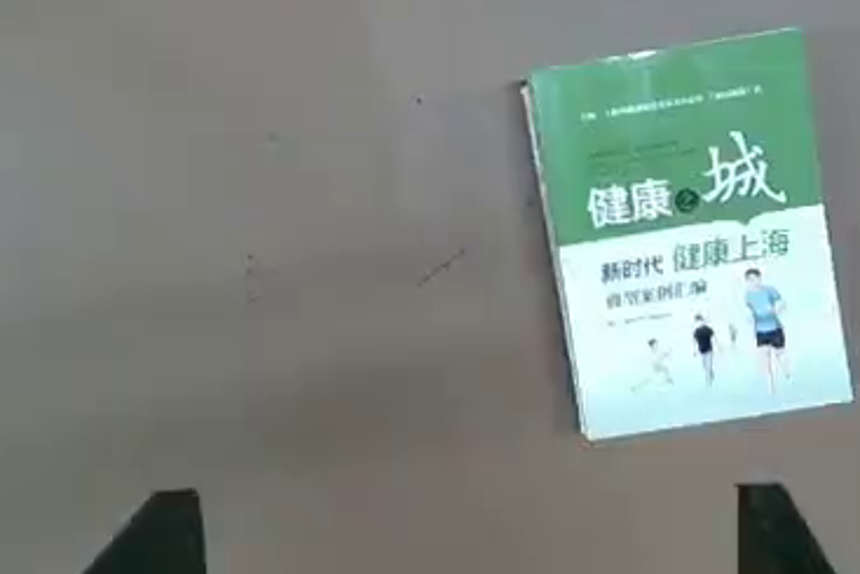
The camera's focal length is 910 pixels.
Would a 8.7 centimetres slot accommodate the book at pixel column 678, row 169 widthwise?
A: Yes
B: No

B

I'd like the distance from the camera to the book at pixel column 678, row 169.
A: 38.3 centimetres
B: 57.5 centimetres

B

